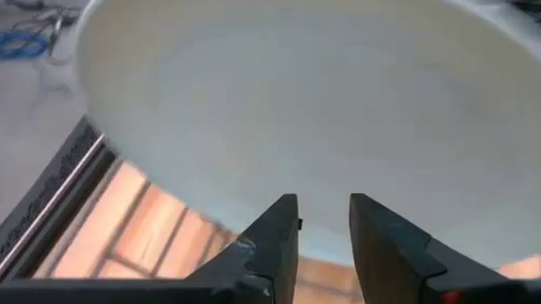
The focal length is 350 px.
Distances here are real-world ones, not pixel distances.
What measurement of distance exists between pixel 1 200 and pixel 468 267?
1874 millimetres

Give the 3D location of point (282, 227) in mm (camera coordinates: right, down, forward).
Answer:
(3, 17, 79)

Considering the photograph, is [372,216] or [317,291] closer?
[372,216]

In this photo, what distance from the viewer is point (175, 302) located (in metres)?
0.036

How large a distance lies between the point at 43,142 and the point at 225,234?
5.539ft

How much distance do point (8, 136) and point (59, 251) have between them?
175.0 cm

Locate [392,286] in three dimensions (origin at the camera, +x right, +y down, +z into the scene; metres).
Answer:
(0.026, 0.029, 0.072)

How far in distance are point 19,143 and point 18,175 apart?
208mm

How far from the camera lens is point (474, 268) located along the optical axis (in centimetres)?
5.9

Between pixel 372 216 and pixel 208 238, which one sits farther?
pixel 208 238

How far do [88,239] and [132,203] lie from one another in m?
0.056

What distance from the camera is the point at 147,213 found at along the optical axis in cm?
39.0

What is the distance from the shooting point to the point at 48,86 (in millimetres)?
1949

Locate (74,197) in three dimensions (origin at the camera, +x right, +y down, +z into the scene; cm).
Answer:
(-22.0, 5.2, 40.5)

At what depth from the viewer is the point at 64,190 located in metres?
0.410

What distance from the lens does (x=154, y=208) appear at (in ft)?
1.290

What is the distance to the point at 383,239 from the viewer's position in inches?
2.97

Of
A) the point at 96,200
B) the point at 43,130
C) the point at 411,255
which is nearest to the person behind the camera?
the point at 411,255

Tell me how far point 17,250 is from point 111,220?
0.090 meters

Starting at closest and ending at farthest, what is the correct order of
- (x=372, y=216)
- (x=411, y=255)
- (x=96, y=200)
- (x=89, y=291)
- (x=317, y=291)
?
(x=89, y=291), (x=411, y=255), (x=372, y=216), (x=317, y=291), (x=96, y=200)

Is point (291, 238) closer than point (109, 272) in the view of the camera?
Yes

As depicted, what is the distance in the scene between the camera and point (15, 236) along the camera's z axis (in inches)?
15.45

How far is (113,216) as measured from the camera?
15.59 inches
